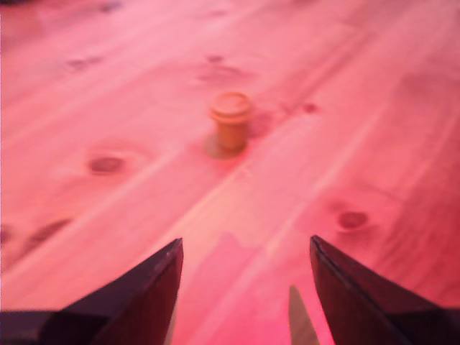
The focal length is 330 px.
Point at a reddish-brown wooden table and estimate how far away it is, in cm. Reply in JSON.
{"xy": [359, 108], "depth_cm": 24.1}
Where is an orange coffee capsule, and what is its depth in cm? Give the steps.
Position in the image: (231, 128)
Opposite edges: (226, 149), (233, 92)
Apparent size = sqrt((233 - 226)^2 + (149 - 92)^2) = 57 px
Physical size ≈ 3.7 cm
Depth = focal length * physical size / apparent size = 330 * 3.7 / 57 = 21.4 cm
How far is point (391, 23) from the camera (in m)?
0.34
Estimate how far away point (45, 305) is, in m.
0.15
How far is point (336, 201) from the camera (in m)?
0.18
